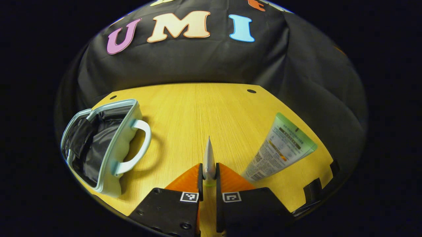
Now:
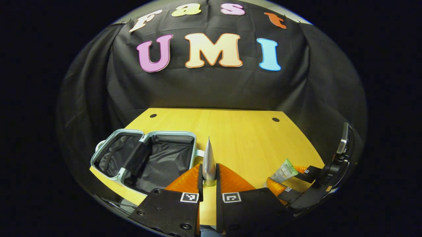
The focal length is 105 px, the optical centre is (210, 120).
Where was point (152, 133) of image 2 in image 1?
[98, 109]
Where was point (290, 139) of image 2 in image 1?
[273, 110]
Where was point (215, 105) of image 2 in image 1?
[178, 79]
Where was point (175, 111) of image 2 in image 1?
[136, 91]
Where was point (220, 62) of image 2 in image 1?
[184, 33]
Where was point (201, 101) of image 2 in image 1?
[163, 76]
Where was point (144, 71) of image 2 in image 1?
[108, 54]
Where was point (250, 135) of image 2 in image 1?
[217, 105]
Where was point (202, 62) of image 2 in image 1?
[165, 36]
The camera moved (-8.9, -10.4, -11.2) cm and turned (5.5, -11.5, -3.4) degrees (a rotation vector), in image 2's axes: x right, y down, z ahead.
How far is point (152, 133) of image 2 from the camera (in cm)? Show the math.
In image 1: (98, 109)
Lens distortion: too large to triangulate
Estimated depth ≈ 40.4 cm
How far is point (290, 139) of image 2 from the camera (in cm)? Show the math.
In image 1: (273, 110)
Lens distortion: too large to triangulate
Estimated depth ≈ 42.4 cm
